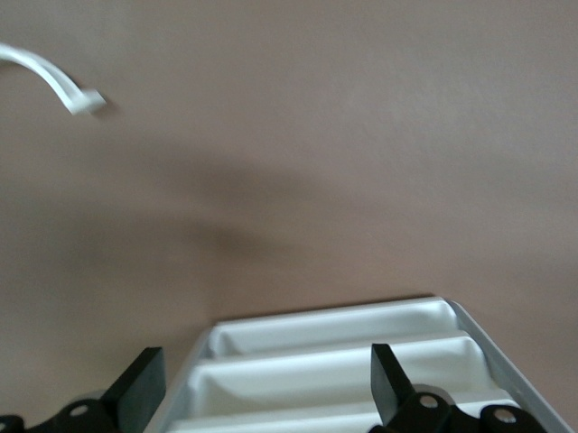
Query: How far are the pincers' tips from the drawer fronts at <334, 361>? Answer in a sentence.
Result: The drawer fronts at <334, 361> sits 17.4 centimetres from the gripper's fingertips.
